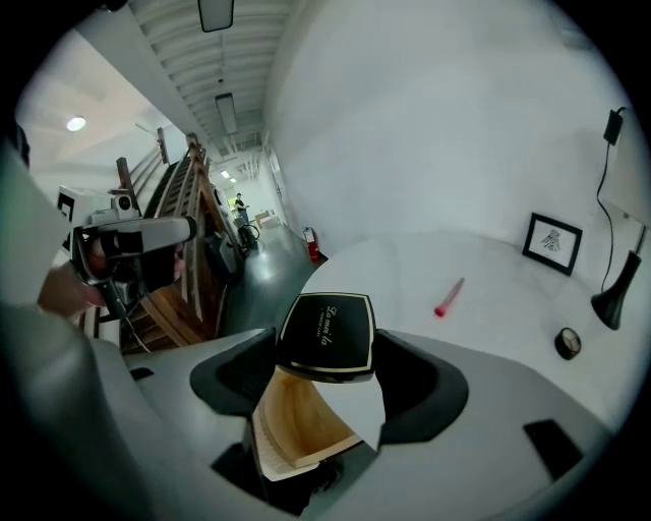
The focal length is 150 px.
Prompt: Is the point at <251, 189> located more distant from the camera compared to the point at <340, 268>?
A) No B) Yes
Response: B

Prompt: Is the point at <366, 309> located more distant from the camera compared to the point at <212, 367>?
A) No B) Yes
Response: B

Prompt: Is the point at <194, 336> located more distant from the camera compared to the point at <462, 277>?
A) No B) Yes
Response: B

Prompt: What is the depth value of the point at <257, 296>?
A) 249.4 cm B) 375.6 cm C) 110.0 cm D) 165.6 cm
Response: D

